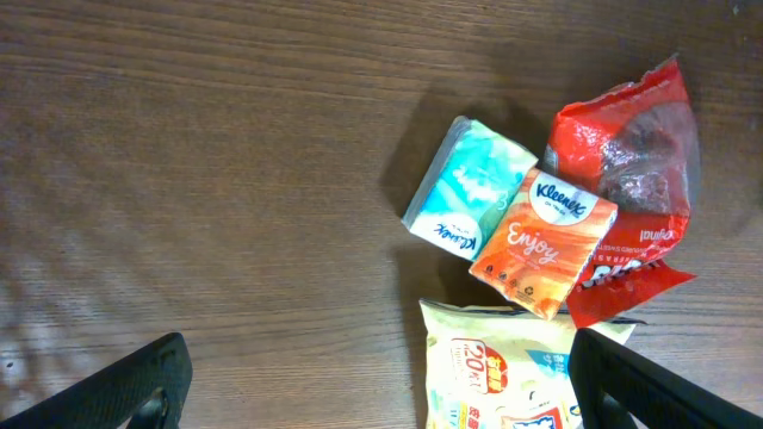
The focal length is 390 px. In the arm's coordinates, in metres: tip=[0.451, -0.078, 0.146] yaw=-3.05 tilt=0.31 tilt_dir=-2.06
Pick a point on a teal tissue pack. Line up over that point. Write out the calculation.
Teal tissue pack: pixel (483, 162)
Going straight down, the gripper lands at: (339, 219)
Offset right in the image ≈ 0.082 m
Offset up in the image ≈ 0.039 m
Image right, in the arm's axes = (cos(yaw), sin(yaw)) = (cos(-3.05), sin(-3.05)) = (-0.996, -0.091)
Image up, in the arm's axes = (-sin(yaw), cos(yaw)) = (0.091, -0.996)
Move = offset right × image right + offset up × image up = 0.082 × (-0.996, -0.091) + 0.039 × (0.091, -0.996) = (-0.078, -0.046) m
Target = tip + move = (0.451, -0.078) + (-0.078, -0.046) = (0.373, -0.124) m
Distance to move = √((-0.078)² + (-0.046)²) = 0.091 m
Lined up to begin with (within 0.02 m)? 0.091 ≥ 0.02, so no
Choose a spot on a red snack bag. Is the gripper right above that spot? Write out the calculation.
Red snack bag: pixel (624, 144)
Going straight down, the gripper lands at: (339, 219)
Offset right in the image ≈ 0.156 m
Offset up in the image ≈ 0.050 m
Image right, in the arm's axes = (cos(yaw), sin(yaw)) = (cos(-3.05), sin(-3.05)) = (-0.996, -0.091)
Image up, in the arm's axes = (-sin(yaw), cos(yaw)) = (0.091, -0.996)
Move = offset right × image right + offset up × image up = 0.156 × (-0.996, -0.091) + 0.050 × (0.091, -0.996) = (-0.151, -0.064) m
Target = tip + move = (0.451, -0.078) + (-0.151, -0.064) = (0.300, -0.142) m
Distance to move = √((-0.151)² + (-0.064)²) = 0.164 m
Lined up (within 0.02 m)? 0.164 ≥ 0.02, so no
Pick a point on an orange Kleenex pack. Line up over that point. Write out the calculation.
Orange Kleenex pack: pixel (533, 257)
Going straight down, the gripper lands at: (339, 219)
Offset right in the image ≈ 0.107 m
Offset up in the image ≈ -0.014 m
Image right, in the arm's axes = (cos(yaw), sin(yaw)) = (cos(-3.05), sin(-3.05)) = (-0.996, -0.091)
Image up, in the arm's axes = (-sin(yaw), cos(yaw)) = (0.091, -0.996)
Move = offset right × image right + offset up × image up = 0.107 × (-0.996, -0.091) + (-0.014) × (0.091, -0.996) = (-0.108, 0.004) m
Target = tip + move = (0.451, -0.078) + (-0.108, 0.004) = (0.343, -0.074) m
Distance to move = √((-0.108)² + 0.004²) = 0.108 m
Lined up to begin with (within 0.02 m)? 0.108 ≥ 0.02, so no
